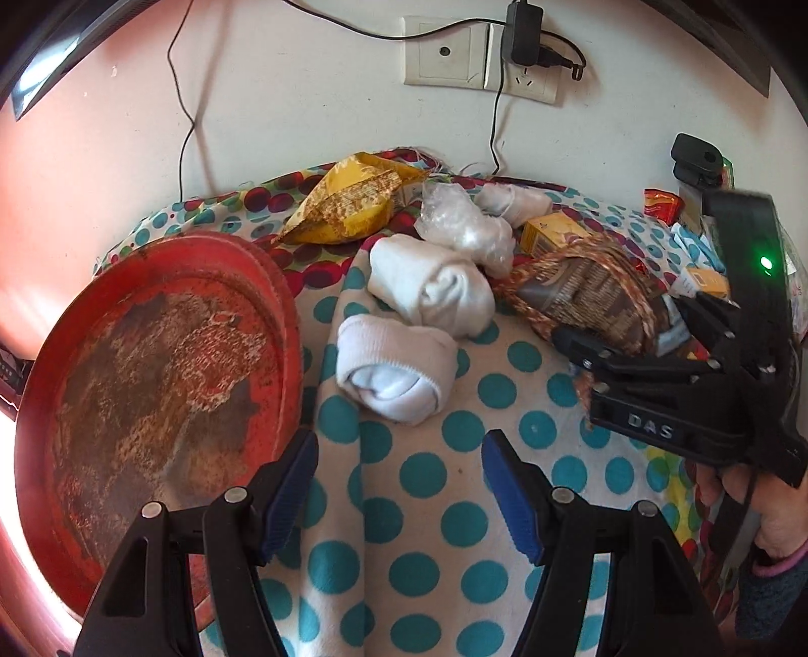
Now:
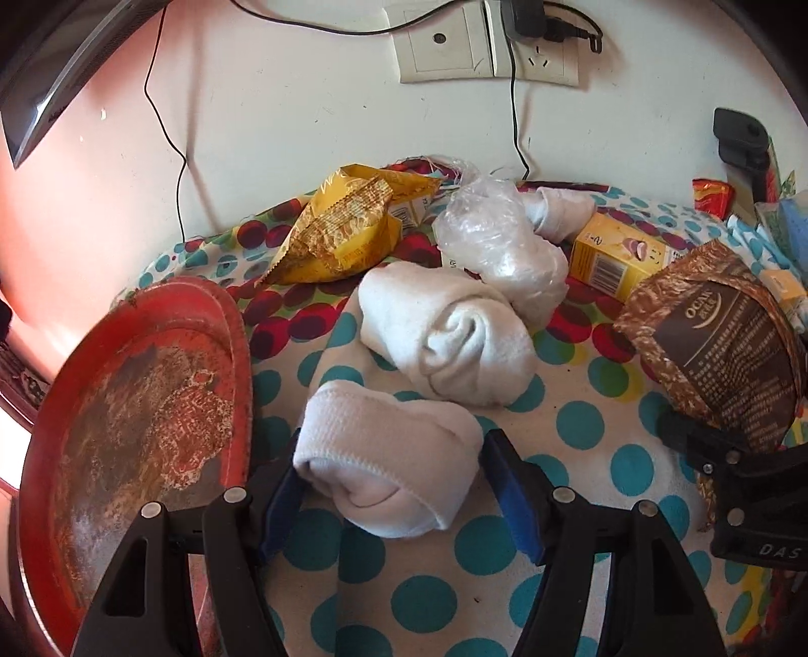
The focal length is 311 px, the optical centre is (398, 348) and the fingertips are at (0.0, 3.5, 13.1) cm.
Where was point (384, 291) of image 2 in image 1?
[392, 253]
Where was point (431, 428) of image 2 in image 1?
[432, 341]
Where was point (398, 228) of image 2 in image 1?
[391, 207]
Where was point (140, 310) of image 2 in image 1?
[149, 261]
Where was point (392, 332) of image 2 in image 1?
[399, 282]
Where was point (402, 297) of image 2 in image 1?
[406, 258]
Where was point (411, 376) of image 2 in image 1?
[410, 312]
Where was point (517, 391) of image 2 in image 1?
[481, 328]
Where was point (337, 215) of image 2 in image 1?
[352, 193]
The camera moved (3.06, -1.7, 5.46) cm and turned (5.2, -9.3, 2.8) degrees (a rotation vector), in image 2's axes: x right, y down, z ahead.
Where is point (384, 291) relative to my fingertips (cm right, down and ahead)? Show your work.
Match in image 1: (392, 253)
Lens distortion: small
Without the rotation = (392, 253) rotated by (-5.2, 9.3, -2.8) degrees = (438, 282)
Disparity in x = 438 - 384 = 54 px
Pixels from centre = 438 - 398 = 40 px
Depth = (focal length × move right - pixels from centre × move ahead) / disparity = (311 × 3.06 - 40 × 5.46) / 54 = (951.66 - 218.4) / 54 = 733.26 / 54 = 13.6 cm
Right of the camera = (x - centre x) × depth / focal length = (384 - 398) × 13.6 / 311 = -0.6 cm
Down from the camera = (y - centre y) × depth / focal length = (291 - 348) × 13.6 / 311 = -2.5 cm
Offset = (right, down, depth) - fingertips = (-0.6, -2.5, 13.6) - (0.0, 3.5, 13.1) = (-0.6, -6.0, 0.5) cm
Between the fingers? no
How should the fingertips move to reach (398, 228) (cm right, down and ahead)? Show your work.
Match in image 1: (391, 207)
Lens distortion: small
Without the rotation = (391, 207) rotated by (-5.2, 9.3, -2.8) degrees = (435, 238)
Disparity in x = 435 - 398 = 37 px
Pixels from centre = 435 - 398 = 37 px
Depth = (focal length × move right - pixels from centre × move ahead) / disparity = (311 × 3.06 - 37 × 5.46) / 37 = (951.66 - 202.02) / 37 = 749.64 / 37 = 20.3 cm
Right of the camera ≈ 0.0 cm
Down from the camera ≈ -8.3 cm
Offset = (right, down, depth) - fingertips = (0.0, -8.3, 20.3) - (0.0, 3.5, 13.1) = (0.0, -11.8, 7.2) cm
Between the fingers? no
